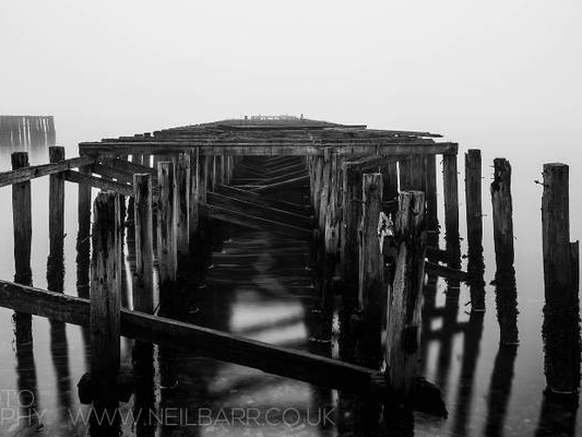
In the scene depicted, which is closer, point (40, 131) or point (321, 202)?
point (321, 202)

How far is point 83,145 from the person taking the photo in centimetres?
850

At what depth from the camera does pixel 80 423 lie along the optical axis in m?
5.79

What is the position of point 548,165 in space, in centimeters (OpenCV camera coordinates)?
(222, -46, 578)

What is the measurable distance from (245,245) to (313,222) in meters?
4.15

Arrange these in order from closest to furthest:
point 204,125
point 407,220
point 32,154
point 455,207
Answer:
point 407,220, point 455,207, point 204,125, point 32,154

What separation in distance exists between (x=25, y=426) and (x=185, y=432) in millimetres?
1423

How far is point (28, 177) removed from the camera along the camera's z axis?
6.79m

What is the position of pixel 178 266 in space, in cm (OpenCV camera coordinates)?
(-132, 56, 775)

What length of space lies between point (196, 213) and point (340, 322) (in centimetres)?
283

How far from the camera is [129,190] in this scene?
862 centimetres

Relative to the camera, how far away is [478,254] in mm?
8635

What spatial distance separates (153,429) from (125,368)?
1250 millimetres

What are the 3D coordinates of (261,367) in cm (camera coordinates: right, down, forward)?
(-20, 99, 441)

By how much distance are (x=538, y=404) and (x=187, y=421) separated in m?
3.33

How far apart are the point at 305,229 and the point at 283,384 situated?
2.82 meters

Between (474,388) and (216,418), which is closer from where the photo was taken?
(216,418)

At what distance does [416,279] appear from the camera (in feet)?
13.3

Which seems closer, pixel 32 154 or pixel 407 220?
pixel 407 220

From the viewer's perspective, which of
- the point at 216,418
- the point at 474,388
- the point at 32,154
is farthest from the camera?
the point at 32,154

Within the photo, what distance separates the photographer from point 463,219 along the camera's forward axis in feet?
65.5

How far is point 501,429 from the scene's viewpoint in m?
5.96

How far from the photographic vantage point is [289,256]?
40.9 feet
